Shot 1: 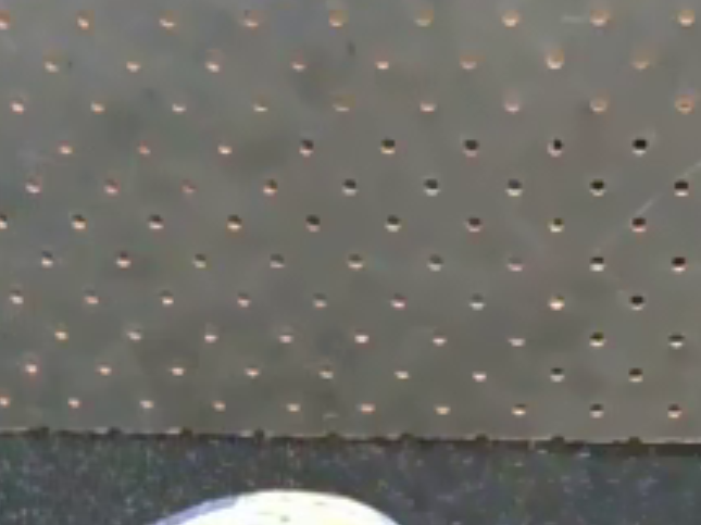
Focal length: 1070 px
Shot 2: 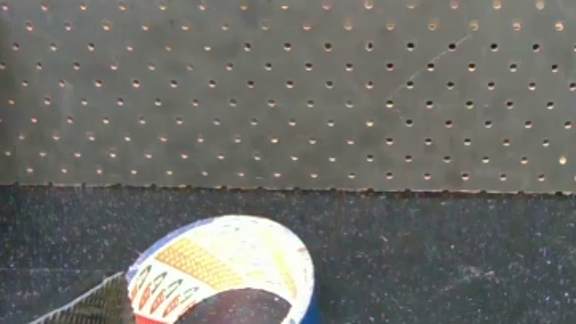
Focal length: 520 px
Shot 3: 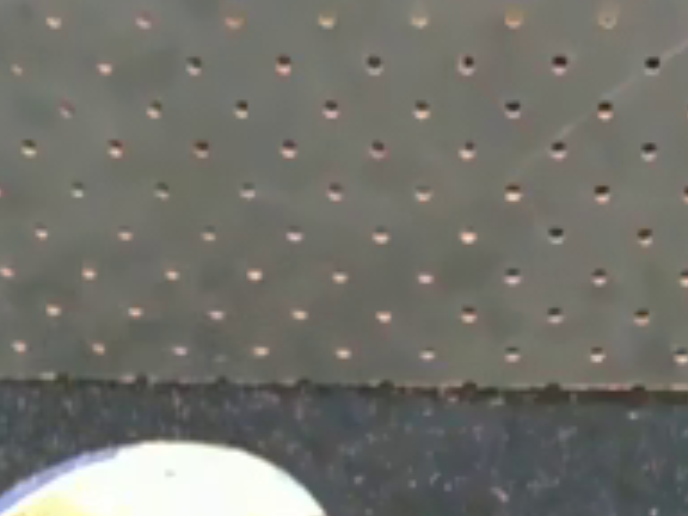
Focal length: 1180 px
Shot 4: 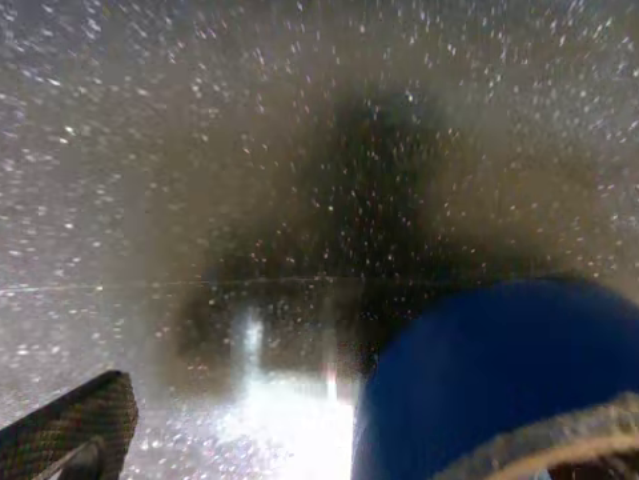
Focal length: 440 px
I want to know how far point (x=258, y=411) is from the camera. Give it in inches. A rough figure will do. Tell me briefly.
About 5 in.
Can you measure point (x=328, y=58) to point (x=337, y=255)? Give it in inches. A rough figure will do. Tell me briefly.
That's roughly 2 in.
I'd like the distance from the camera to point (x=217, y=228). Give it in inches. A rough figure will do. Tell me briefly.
4 in, roughly.
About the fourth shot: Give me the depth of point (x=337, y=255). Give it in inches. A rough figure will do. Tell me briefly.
4 in or so.
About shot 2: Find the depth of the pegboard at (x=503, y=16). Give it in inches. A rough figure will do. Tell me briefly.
Approximately 11 in.
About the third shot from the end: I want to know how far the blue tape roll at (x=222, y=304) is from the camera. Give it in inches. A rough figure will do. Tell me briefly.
Maybe 12 in.
